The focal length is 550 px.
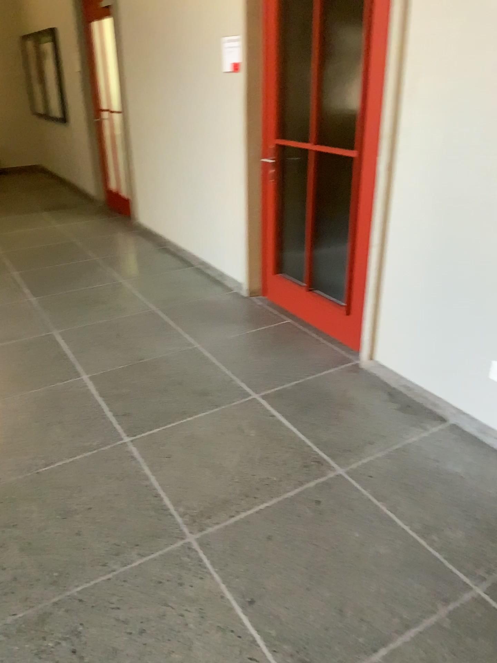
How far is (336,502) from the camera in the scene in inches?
83.6

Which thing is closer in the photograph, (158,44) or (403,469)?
(403,469)

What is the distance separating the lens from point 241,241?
13.0ft

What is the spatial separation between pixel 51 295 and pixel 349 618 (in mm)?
3214

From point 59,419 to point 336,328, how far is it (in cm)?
164

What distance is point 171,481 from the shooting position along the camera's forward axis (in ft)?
7.33

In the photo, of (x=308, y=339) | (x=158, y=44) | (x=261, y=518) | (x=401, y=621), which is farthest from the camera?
(x=158, y=44)

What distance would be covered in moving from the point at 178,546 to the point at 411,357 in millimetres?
1481

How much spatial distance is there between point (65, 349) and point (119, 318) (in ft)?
1.69

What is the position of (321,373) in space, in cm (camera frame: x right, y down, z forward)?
(40, 27, 302)

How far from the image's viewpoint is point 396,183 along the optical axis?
259 centimetres

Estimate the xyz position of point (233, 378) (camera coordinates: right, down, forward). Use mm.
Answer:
(-78, 291, 2984)

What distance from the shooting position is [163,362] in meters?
3.16

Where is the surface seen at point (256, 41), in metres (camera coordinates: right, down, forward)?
(0.05, -1.70, 3.31)

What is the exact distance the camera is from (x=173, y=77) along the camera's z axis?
4.31 meters

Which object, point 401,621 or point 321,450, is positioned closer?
point 401,621

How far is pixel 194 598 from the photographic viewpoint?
1.75 m

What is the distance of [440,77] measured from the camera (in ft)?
7.39

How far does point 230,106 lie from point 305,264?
1207 mm

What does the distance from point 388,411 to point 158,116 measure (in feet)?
11.0

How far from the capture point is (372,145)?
8.73 ft

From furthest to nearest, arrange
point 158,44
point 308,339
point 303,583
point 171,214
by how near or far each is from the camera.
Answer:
point 171,214
point 158,44
point 308,339
point 303,583

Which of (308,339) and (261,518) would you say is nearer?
(261,518)
